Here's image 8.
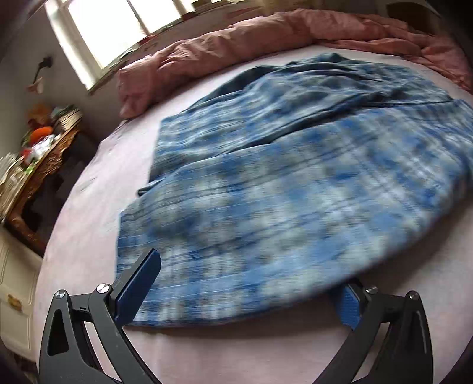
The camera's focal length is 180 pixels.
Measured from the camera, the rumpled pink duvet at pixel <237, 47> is 530 millimeters away.
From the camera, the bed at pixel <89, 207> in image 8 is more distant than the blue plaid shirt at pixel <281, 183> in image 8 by 137 millimeters.
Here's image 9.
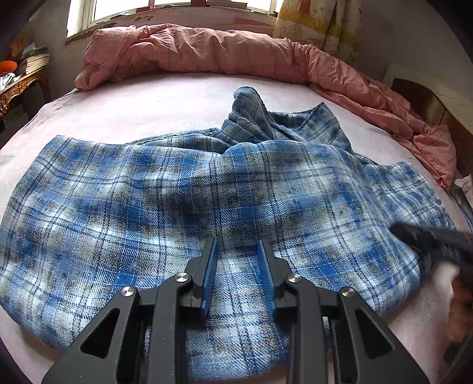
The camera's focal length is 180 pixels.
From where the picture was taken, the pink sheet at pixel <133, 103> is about 281 millimeters away.
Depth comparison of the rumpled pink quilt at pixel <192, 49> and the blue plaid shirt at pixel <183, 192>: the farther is the rumpled pink quilt.
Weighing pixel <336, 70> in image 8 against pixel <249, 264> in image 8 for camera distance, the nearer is pixel <249, 264> in image 8.
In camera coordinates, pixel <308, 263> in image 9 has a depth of 103 millimeters.
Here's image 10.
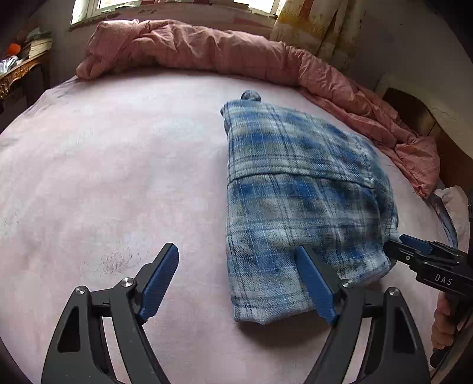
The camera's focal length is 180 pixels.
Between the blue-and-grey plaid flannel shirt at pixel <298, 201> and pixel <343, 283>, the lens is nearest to pixel <343, 283>.
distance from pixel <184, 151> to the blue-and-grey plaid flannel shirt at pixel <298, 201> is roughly 158 millimeters
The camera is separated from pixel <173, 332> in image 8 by 97 millimeters.
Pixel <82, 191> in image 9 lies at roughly 107 millimeters from the camera.
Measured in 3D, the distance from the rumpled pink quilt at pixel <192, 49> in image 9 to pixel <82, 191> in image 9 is 593 millimeters.
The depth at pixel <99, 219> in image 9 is 100 millimeters.
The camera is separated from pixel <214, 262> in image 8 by 116 millimeters.
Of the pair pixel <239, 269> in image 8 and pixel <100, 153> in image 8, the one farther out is pixel <100, 153> in image 8.
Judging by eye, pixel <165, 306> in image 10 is 105 millimeters from the camera.
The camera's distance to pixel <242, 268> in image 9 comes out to 108 millimeters.
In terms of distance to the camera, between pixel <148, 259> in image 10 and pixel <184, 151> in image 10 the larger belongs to pixel <184, 151> in image 10.
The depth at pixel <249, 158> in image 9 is 136 millimeters.
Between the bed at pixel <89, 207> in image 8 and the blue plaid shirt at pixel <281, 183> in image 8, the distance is 359 millimeters.
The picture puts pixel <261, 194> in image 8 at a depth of 140 millimeters.
